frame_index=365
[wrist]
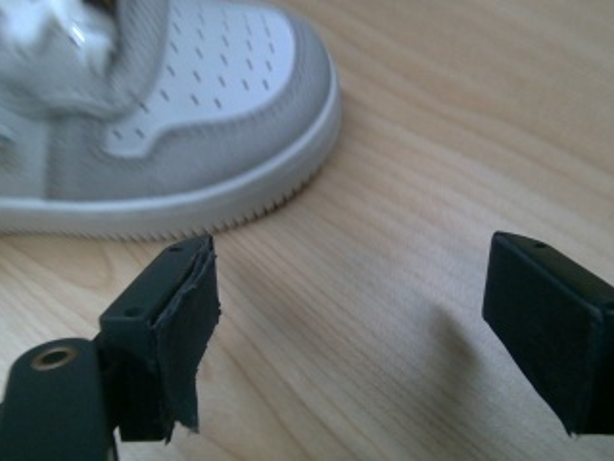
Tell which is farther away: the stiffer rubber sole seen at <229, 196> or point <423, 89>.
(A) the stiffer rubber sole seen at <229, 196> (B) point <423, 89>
B
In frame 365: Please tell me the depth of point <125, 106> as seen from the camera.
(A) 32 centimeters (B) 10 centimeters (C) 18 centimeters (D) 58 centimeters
B
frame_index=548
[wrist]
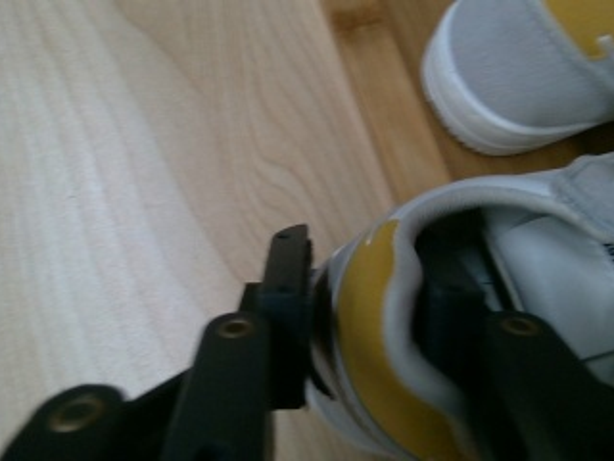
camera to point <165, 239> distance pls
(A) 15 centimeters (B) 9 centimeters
A
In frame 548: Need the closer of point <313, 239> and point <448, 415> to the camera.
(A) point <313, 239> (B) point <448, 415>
B
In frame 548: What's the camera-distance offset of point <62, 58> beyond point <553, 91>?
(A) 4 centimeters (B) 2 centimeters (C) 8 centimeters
A
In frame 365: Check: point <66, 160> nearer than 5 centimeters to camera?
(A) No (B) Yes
A
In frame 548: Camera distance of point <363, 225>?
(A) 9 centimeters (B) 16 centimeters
B
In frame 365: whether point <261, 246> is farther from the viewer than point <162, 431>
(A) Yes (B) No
A
